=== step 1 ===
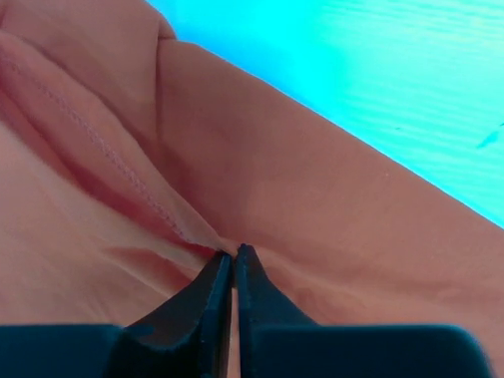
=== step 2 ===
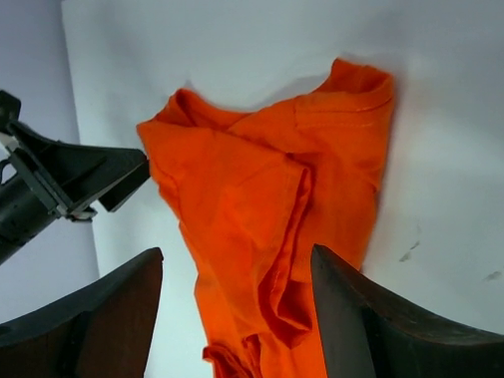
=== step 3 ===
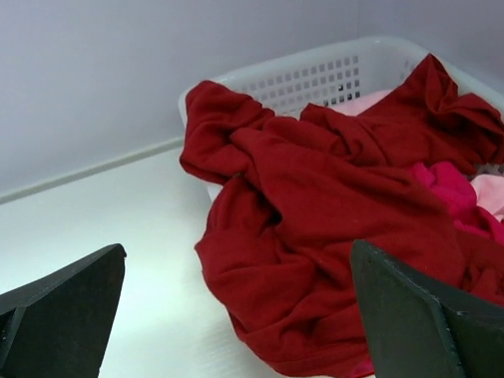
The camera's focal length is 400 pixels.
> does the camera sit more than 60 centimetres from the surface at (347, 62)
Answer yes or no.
No
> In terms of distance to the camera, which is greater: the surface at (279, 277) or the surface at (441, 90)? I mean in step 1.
The surface at (279, 277)
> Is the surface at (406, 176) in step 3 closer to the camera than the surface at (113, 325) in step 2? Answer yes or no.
No
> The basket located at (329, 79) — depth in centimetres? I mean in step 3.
About 46.1 centimetres
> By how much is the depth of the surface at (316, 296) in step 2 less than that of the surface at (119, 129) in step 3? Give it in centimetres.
38.5 centimetres
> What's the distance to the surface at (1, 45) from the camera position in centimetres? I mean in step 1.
About 16.6 centimetres
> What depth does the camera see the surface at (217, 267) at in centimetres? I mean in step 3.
About 23.5 centimetres
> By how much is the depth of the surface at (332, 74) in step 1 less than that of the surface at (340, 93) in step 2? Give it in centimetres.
4.8 centimetres
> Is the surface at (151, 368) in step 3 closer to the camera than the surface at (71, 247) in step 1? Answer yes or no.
No
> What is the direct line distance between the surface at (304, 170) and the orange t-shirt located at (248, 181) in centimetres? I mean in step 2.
About 6.5 centimetres
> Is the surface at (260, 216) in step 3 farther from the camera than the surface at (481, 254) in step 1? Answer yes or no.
Yes
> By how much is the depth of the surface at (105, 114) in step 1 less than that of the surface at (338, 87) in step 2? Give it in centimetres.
5.9 centimetres
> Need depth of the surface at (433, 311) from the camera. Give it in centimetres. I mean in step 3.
About 8.4 centimetres
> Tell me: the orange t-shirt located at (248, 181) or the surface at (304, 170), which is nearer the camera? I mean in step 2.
The surface at (304, 170)
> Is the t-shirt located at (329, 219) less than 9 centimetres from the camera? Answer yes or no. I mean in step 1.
No
